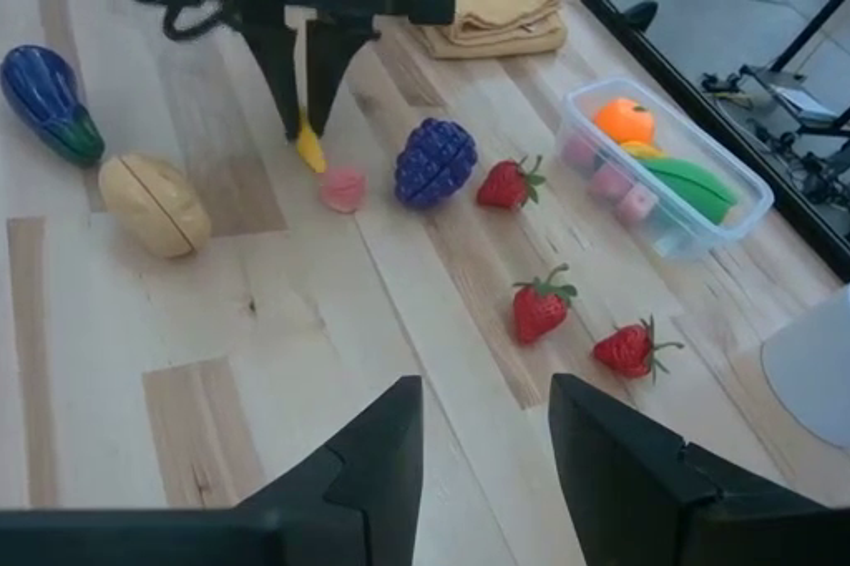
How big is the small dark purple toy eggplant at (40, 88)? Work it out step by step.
Actual span: about 6.9 cm
Endpoints: (20, 47), (79, 164)
Span in pixels = sqrt((79 - 20)^2 + (164 - 47)^2) = 131 px
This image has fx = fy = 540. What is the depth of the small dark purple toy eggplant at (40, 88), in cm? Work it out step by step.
Depth = focal length * actual span / span in pixels = 540 * 6.9 / 131 = 28.4 cm
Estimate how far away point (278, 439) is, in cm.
24.7
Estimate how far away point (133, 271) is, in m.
0.27
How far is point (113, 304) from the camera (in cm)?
25.8
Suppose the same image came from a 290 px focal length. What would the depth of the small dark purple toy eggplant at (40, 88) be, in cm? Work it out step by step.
Depth = focal length * actual span / span in pixels = 290 * 6.9 / 131 = 15.3 cm
